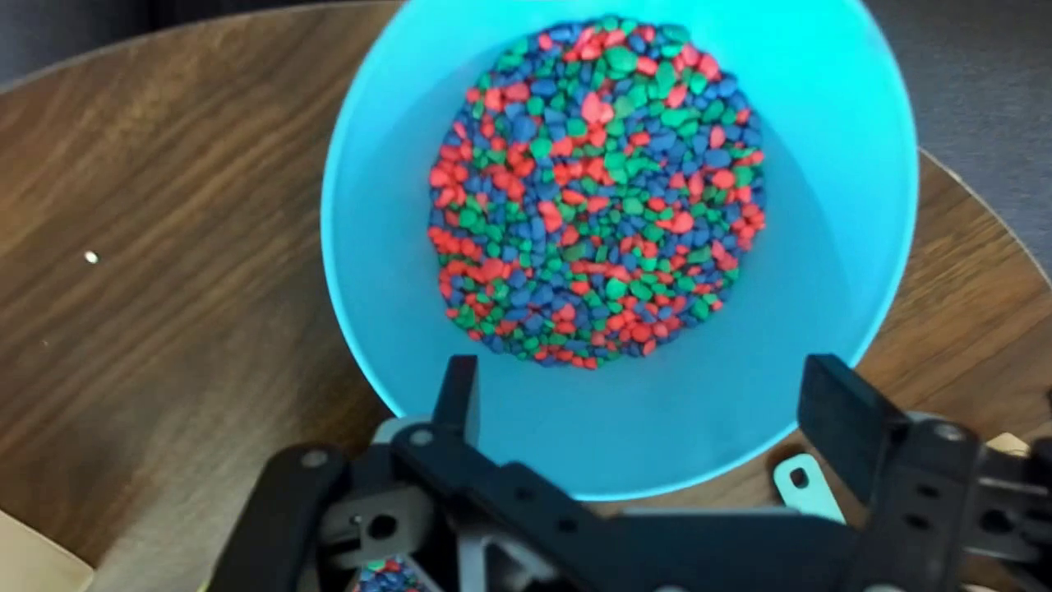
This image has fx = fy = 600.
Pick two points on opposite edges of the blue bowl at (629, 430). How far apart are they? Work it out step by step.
True span ~ 17.6 cm
Edge pixels: (322, 250), (908, 250)
Apparent span = 908 - 322 = 586 px
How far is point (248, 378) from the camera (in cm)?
25.3
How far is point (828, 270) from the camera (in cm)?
21.0
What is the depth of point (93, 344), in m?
0.240
